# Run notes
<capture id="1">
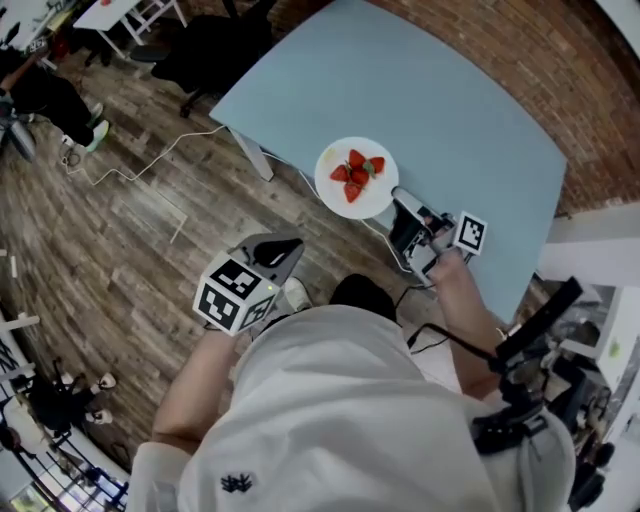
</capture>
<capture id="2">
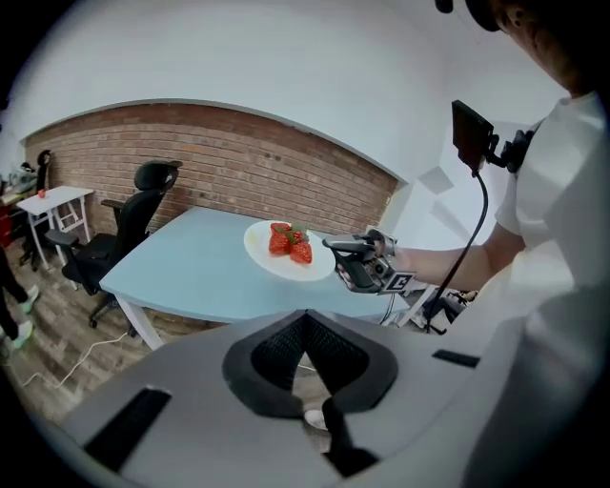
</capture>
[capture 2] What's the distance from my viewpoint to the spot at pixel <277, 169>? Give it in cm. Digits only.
89.7
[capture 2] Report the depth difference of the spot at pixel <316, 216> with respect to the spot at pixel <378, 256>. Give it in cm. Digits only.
86.0
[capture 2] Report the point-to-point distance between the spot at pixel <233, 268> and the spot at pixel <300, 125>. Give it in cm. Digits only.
84.4
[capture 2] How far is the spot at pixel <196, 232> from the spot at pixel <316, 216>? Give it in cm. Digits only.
82.2
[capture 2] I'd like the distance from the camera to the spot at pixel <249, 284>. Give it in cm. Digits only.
44.3
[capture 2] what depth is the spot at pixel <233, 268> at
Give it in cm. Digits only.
48.0
